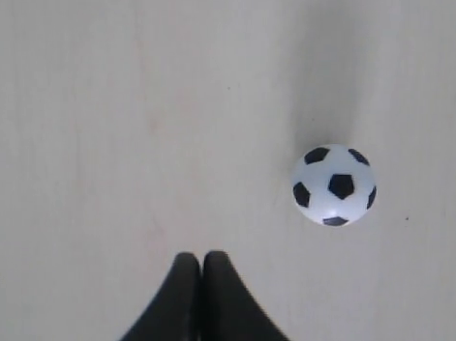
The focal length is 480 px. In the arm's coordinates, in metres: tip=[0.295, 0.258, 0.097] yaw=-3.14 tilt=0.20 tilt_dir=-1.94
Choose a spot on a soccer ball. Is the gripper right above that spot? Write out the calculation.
Soccer ball: pixel (335, 189)
Where the gripper would land: (184, 190)
Offset right in the image ≈ 0.059 m
Offset up in the image ≈ 0.009 m
Image right, in the arm's axes = (cos(yaw), sin(yaw)) = (cos(-3.14), sin(-3.14)) = (-1.000, -0.002)
Image up, in the arm's axes = (-sin(yaw), cos(yaw)) = (0.002, -1.000)
Move = offset right × image right + offset up × image up = 0.059 × (-1.000, -0.002) + 0.009 × (0.002, -1.000) = (-0.059, -0.009) m
New position = tip + move = (0.295, 0.258) + (-0.059, -0.009) = (0.236, 0.249) m
Distance to move = √((-0.059)² + (-0.009)²) = 0.060 m
Lined up (within 0.02 m)? 0.060 ≥ 0.02, so no
